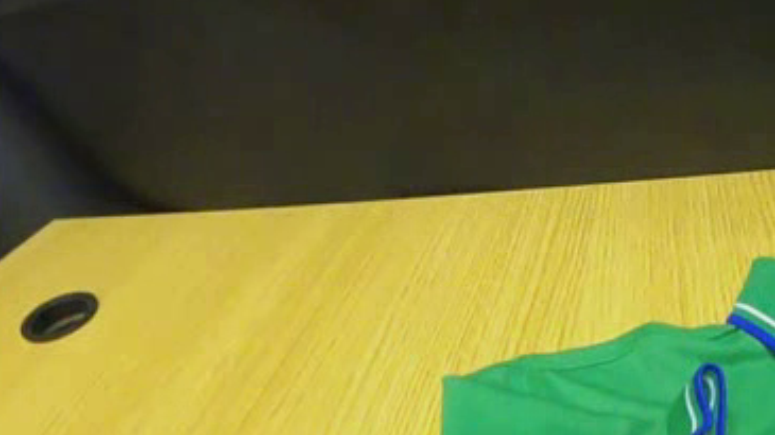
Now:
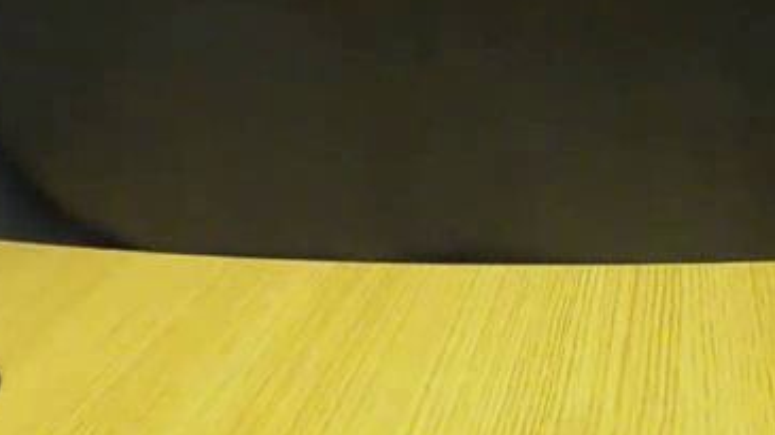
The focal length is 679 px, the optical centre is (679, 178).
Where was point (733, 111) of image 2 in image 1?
[611, 64]
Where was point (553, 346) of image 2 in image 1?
[500, 230]
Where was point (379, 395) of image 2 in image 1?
[382, 267]
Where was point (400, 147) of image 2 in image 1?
[392, 104]
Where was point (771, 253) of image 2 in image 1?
[653, 165]
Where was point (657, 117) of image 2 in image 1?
[561, 72]
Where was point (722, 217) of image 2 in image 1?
[614, 140]
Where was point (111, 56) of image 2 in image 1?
[174, 54]
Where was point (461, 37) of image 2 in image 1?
[430, 26]
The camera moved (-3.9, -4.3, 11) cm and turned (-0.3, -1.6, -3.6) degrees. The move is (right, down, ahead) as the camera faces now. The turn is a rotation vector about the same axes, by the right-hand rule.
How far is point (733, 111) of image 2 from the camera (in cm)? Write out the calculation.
Same point in image 1: (611, 64)
Lens distortion: too large to triangulate
Depth: about 22.7 cm
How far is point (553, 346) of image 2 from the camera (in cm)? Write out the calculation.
Same point in image 1: (500, 230)
Lens distortion: too large to triangulate
Depth: about 22.6 cm
